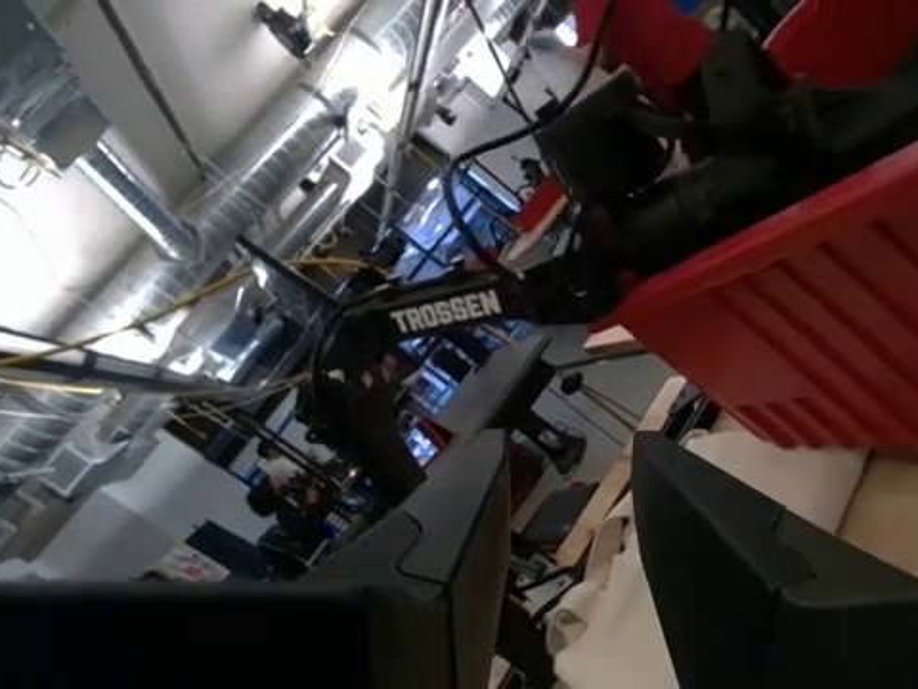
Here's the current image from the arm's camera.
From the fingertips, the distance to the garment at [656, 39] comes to 13.9 inches.
